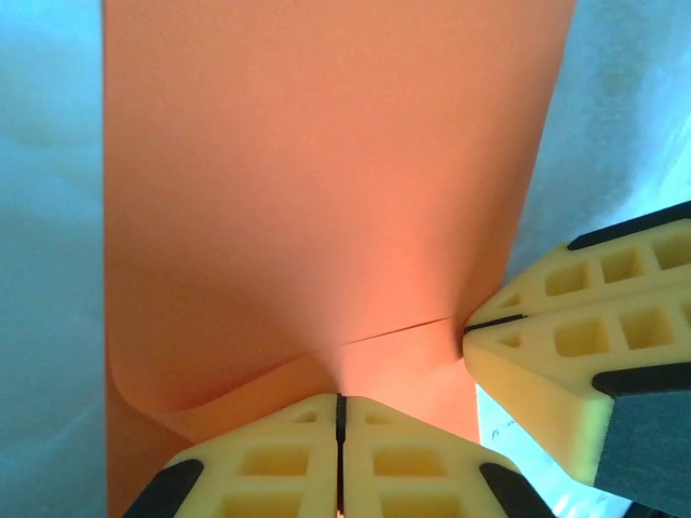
[request] From the camera, how far is the surface at (x=554, y=421)?
1. 2.6 cm
2. 4.9 cm
3. 1.3 cm
4. 9.2 cm
[reply] 4. 9.2 cm
[request] Where along the depth axis is the surface at (x=280, y=366), counting from the camera?
1. 8.3 cm
2. 13.6 cm
[reply] 1. 8.3 cm
[request] Compare the depth of the surface at (x=526, y=334) and the surface at (x=651, y=400); which is closer to the camera?
1. the surface at (x=526, y=334)
2. the surface at (x=651, y=400)
[reply] 2. the surface at (x=651, y=400)
[request] What depth does the camera see the surface at (x=363, y=294) at?
1. 9.1 cm
2. 5.6 cm
3. 14.7 cm
[reply] 1. 9.1 cm
[request] How far is the surface at (x=120, y=418) from where the picture was taken?
1. 1.0 cm
2. 3.6 cm
3. 1.9 cm
4. 6.7 cm
[reply] 4. 6.7 cm
[request] Determine whether the surface at (x=309, y=464) is positioned at a distance of less than 11 cm from the camera.
1. No
2. Yes
[reply] 2. Yes
